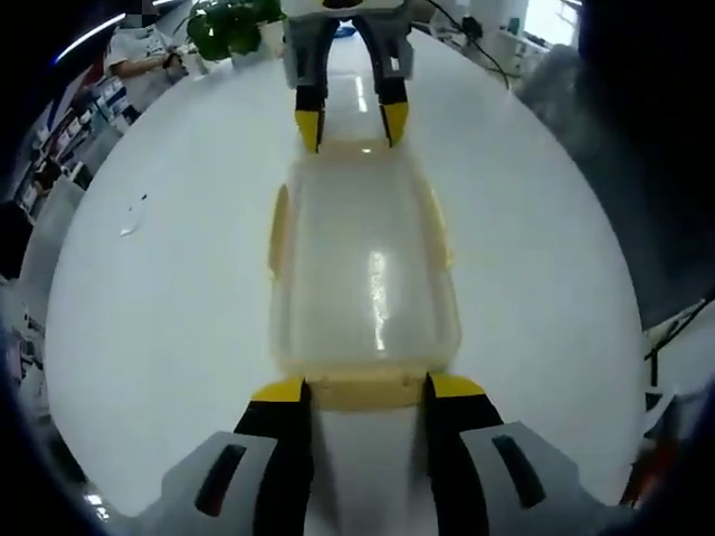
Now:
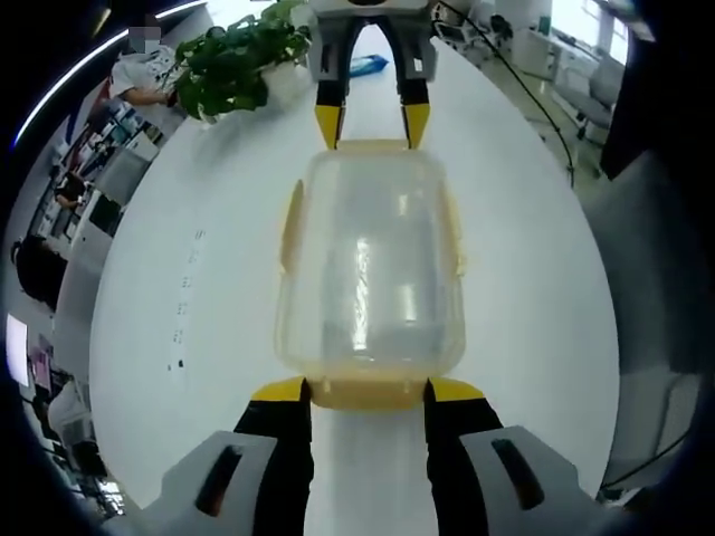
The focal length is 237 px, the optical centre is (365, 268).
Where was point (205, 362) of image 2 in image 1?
[171, 181]
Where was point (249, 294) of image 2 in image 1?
[231, 124]
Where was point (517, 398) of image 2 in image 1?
[482, 156]
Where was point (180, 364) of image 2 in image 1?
[143, 200]
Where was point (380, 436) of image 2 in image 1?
[341, 173]
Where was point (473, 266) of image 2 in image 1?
[415, 93]
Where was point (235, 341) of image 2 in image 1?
[208, 152]
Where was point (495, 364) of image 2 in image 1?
[448, 132]
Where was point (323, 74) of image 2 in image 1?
moved
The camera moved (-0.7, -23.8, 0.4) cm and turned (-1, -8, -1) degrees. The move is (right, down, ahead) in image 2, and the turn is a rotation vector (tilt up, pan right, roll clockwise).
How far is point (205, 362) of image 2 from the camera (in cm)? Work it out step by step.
Same point in image 1: (171, 181)
Lens distortion: too large to triangulate
Estimated depth ~ 23.5 cm
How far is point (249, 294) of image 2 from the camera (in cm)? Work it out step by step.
Same point in image 1: (231, 124)
Lens distortion: too large to triangulate
Estimated depth ~ 26.1 cm
